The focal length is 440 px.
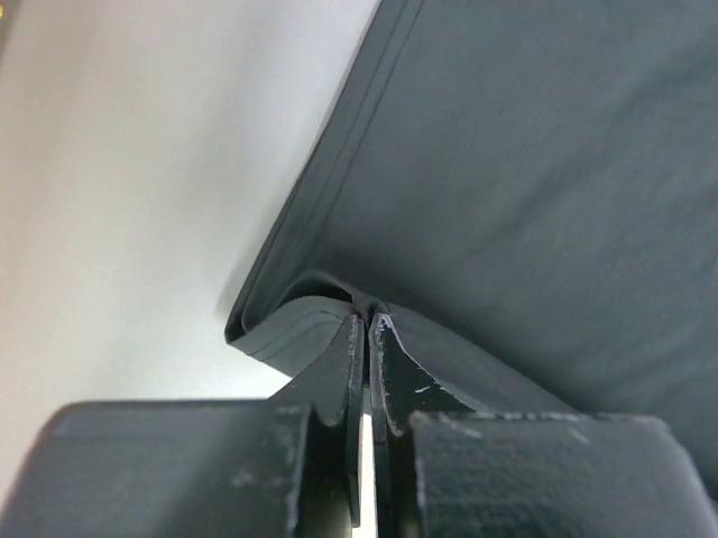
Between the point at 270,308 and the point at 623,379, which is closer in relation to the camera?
the point at 270,308

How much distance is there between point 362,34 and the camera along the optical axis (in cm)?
18.9

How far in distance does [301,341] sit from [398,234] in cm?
7.0

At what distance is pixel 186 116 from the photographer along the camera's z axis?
0.184 metres

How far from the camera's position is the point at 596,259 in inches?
9.65

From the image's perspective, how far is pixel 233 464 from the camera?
1.23 inches

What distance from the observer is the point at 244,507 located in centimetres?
2.9

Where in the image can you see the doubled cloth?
(325, 303)

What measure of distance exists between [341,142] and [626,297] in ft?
0.623

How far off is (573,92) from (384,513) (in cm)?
21.8

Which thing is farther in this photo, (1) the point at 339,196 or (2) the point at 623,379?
(2) the point at 623,379

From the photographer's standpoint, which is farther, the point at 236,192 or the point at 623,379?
the point at 623,379

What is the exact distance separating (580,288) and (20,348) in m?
0.285

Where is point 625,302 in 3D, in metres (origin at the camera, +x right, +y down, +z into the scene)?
(0.154, 0.019, 0.257)

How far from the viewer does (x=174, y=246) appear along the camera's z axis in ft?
0.649

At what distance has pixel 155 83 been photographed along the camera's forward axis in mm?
179

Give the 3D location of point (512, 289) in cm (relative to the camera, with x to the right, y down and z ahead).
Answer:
(8.0, 1.1, 23.8)

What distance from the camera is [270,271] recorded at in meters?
0.206
